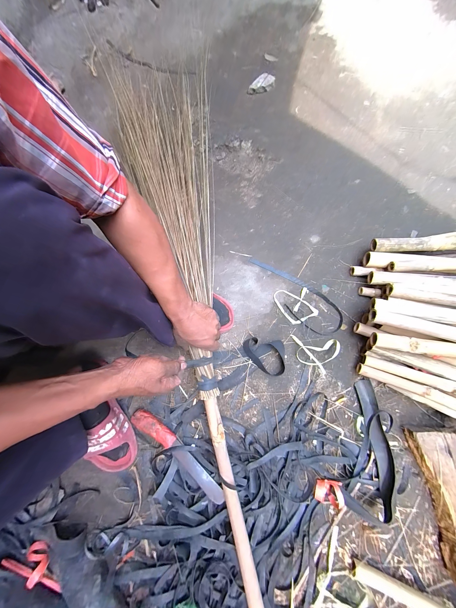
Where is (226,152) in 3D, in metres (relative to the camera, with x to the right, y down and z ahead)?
(-0.005, -0.517, 0.708)

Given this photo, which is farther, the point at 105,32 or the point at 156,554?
the point at 105,32

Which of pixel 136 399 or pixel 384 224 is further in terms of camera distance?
pixel 384 224

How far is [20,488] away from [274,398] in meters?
0.50

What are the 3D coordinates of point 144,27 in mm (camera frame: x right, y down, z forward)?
(-293, -971, 728)

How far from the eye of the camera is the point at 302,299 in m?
0.59

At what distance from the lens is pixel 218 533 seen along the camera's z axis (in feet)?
1.50

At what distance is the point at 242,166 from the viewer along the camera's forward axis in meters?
0.70

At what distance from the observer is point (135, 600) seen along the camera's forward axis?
0.46 meters

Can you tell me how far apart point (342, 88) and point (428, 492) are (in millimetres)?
1255

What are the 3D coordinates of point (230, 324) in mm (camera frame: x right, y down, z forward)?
(7, 57, 562)

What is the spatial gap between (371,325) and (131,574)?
80.3 centimetres

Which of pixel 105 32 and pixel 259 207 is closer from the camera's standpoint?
pixel 259 207

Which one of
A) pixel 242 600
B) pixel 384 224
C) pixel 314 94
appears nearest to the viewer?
pixel 242 600

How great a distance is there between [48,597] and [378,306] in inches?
38.67

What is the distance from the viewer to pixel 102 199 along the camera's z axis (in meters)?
0.26

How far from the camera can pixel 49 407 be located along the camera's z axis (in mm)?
266

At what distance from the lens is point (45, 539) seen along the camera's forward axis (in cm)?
49.2

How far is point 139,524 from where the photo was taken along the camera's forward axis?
49.2 centimetres

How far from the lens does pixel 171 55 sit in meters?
0.73

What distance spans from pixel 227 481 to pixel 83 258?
51.6cm

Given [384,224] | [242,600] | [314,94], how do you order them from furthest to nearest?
1. [314,94]
2. [384,224]
3. [242,600]

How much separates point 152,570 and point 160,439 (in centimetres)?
26.5
